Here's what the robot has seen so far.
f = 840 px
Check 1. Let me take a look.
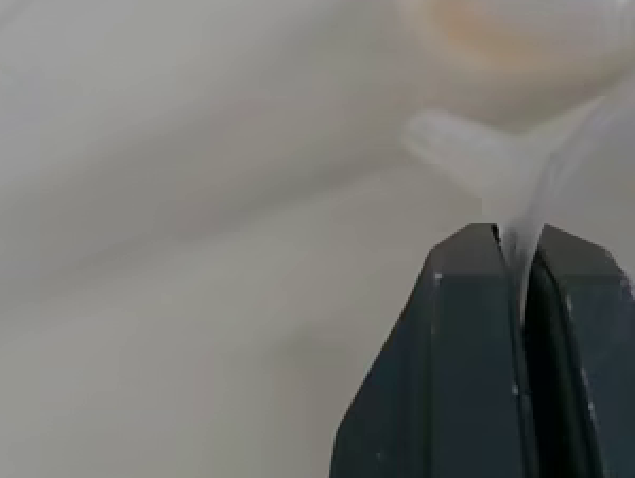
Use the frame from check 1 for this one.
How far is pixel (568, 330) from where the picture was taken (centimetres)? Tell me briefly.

Measured from the camera, pixel (568, 330) is 6.7 centimetres away.

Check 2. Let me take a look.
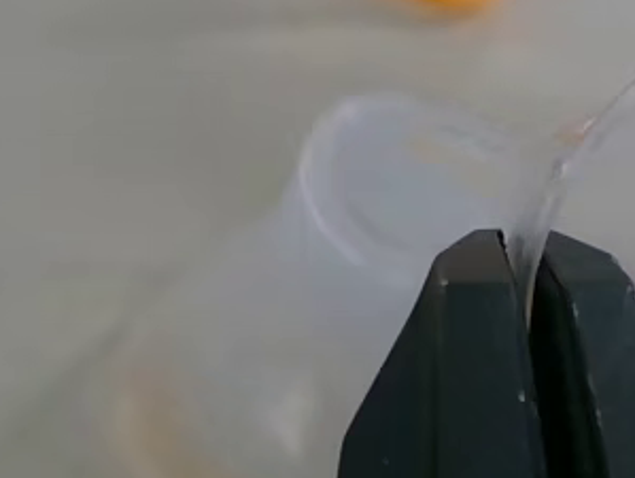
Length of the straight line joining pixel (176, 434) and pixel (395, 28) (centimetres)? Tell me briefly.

Straight-line distance, pixel (176, 434) to pixel (395, 28): 22.8 centimetres.

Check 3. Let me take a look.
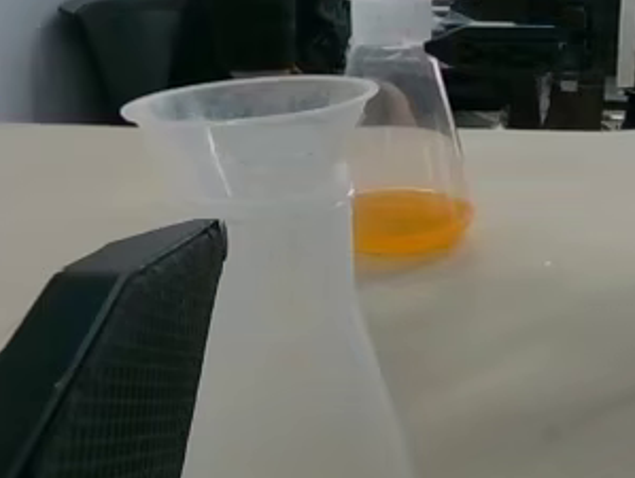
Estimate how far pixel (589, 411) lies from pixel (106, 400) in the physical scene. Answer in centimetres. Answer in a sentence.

Pixel (589, 411) lies at a distance from pixel (106, 400) of about 29.7 centimetres.

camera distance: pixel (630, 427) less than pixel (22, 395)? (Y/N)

N.

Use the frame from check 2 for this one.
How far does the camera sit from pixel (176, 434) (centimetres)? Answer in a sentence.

From the look of it, pixel (176, 434) is 26.5 centimetres from the camera.

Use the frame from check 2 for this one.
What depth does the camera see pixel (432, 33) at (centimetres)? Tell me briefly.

Pixel (432, 33) appears at a camera distance of 41.3 centimetres.

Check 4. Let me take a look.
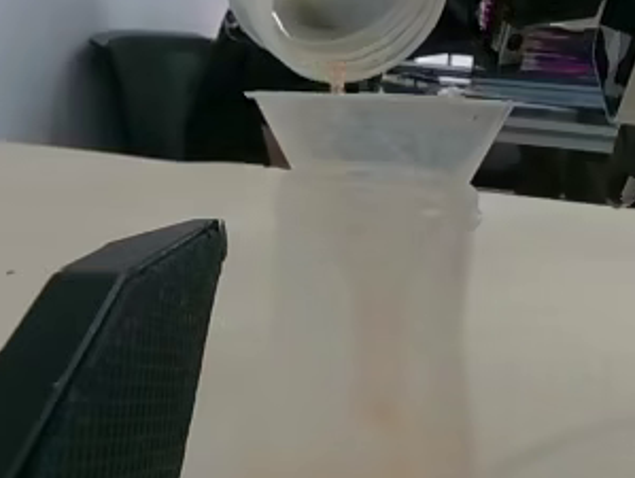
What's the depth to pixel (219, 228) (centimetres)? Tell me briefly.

Pixel (219, 228) appears at a camera distance of 10.6 centimetres.

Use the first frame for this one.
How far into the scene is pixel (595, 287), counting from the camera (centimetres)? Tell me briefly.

Pixel (595, 287) lies at roughly 7.1 centimetres from the camera.

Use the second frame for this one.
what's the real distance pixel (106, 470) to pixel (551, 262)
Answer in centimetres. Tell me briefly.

Pixel (106, 470) and pixel (551, 262) are 20.3 centimetres apart.

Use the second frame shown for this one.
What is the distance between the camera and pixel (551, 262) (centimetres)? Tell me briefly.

The scene depth at pixel (551, 262) is 8.0 centimetres.

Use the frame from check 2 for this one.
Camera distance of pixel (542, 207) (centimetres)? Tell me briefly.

Pixel (542, 207) sits 9.7 centimetres from the camera.

